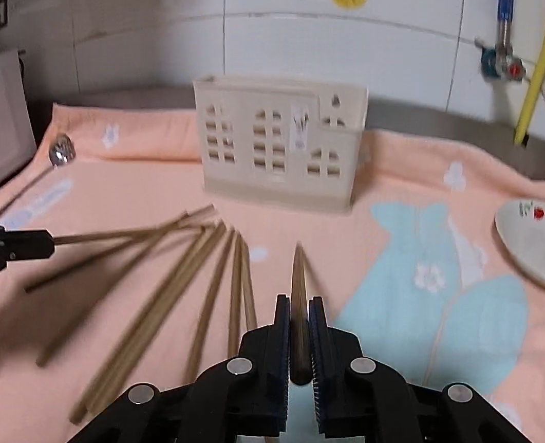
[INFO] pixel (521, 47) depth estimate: 0.29 meters
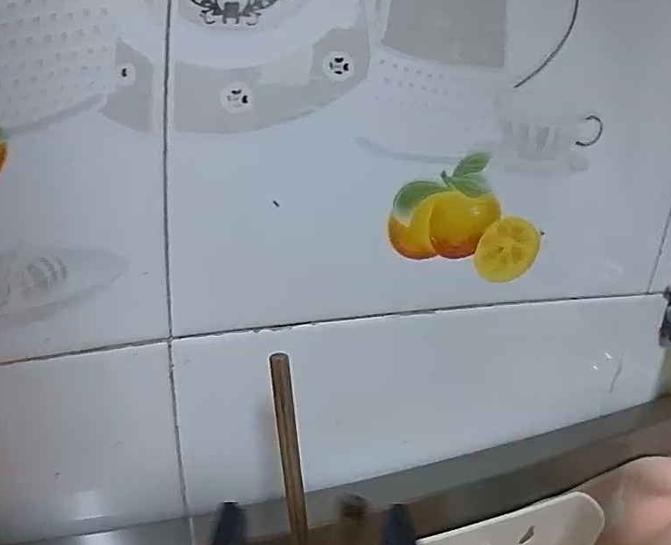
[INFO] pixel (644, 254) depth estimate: 0.34 meters
